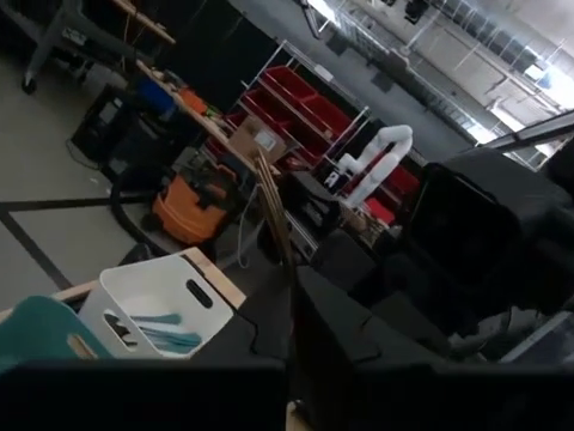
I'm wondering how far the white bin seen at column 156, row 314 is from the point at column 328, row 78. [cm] Around 420.9cm
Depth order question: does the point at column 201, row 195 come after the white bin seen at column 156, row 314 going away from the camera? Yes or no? Yes
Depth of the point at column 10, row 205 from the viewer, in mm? Around 1823mm
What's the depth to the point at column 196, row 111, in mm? Around 2858mm
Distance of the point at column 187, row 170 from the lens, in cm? Around 264.9cm
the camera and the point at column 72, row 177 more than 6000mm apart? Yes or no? No
